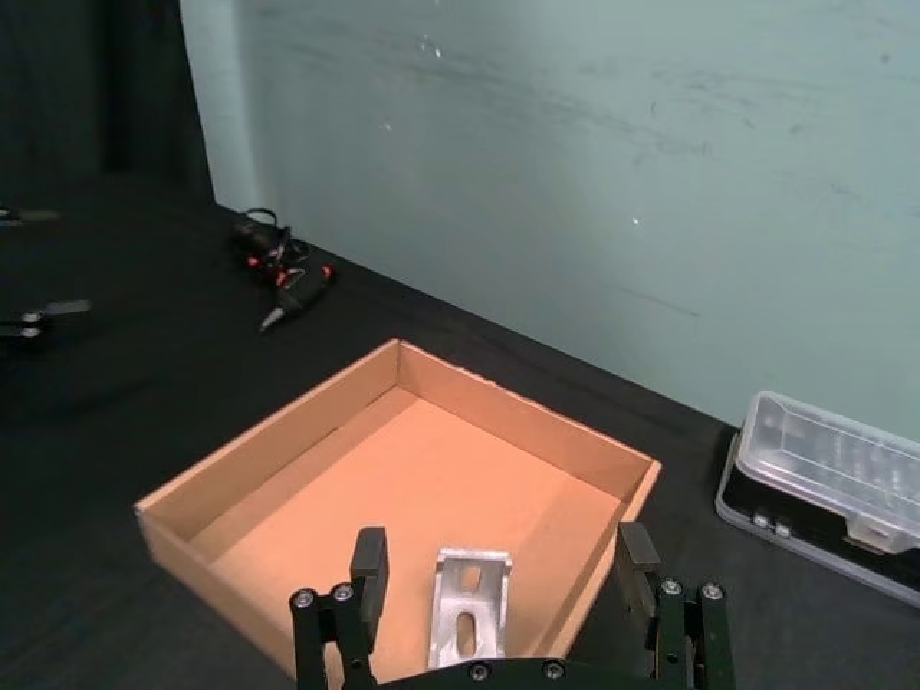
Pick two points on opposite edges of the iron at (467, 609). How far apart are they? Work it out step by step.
Actual size ≈ 3.4 cm
Edges: (433, 607), (504, 613)
Apparent size = sqrt((504 - 433)^2 + (613 - 607)^2) = 71 px
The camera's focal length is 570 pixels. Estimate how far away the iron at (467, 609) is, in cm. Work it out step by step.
Depth = focal length * actual size / apparent size = 570 * 3.4 / 71 = 27.3 cm
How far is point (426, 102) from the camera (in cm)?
78.8
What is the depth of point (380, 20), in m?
0.780
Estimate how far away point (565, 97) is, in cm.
67.1
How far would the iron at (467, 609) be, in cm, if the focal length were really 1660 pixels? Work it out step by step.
Depth = focal length * actual size / apparent size = 1660 * 3.4 / 71 = 79.5 cm
